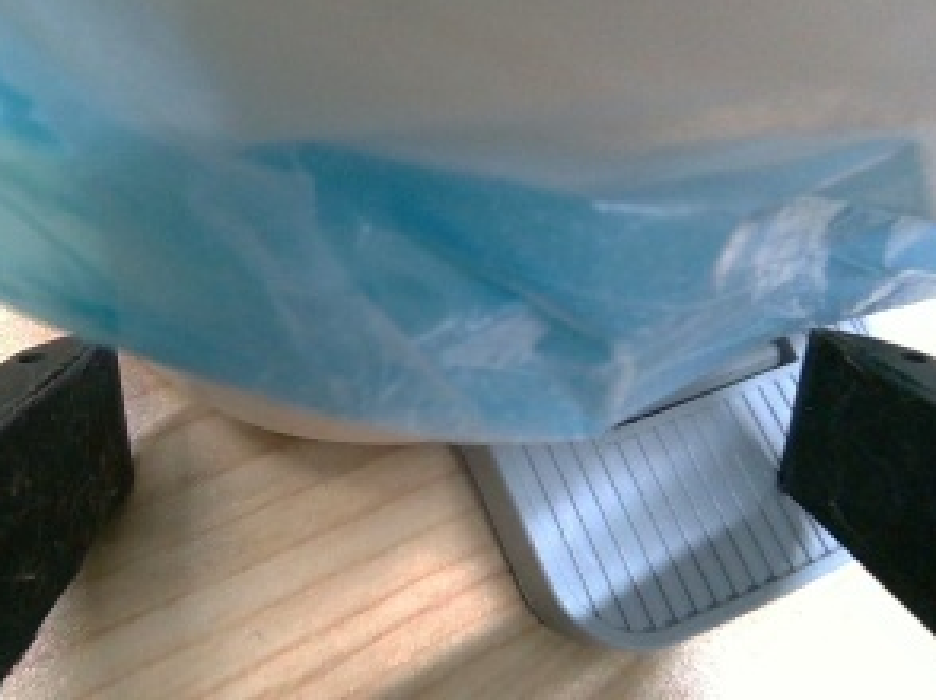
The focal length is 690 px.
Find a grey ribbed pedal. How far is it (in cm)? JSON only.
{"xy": [679, 523], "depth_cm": 8.8}
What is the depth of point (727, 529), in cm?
8.9
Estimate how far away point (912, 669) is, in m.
0.10
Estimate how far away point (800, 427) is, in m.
0.09
